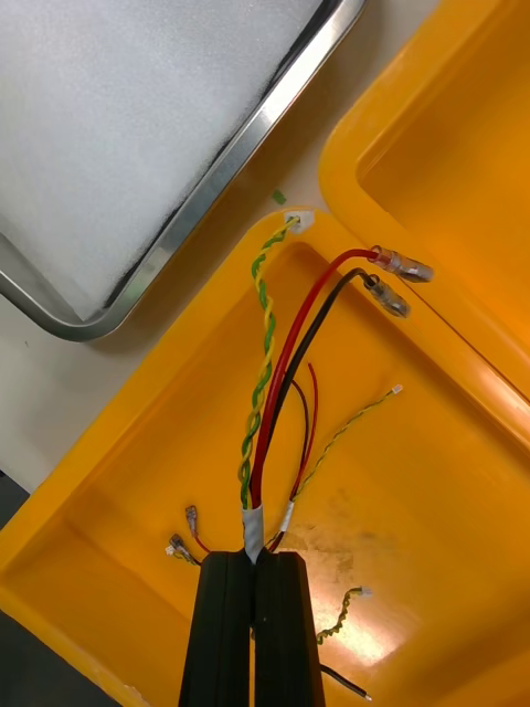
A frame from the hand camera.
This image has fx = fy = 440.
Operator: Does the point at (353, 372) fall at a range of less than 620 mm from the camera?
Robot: yes
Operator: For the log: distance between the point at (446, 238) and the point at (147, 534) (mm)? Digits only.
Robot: 280
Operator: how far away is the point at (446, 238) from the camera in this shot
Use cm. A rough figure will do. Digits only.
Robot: 24
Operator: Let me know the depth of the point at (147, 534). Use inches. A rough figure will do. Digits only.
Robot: 13
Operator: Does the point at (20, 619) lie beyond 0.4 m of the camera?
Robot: no
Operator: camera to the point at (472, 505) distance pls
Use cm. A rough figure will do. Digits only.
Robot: 27
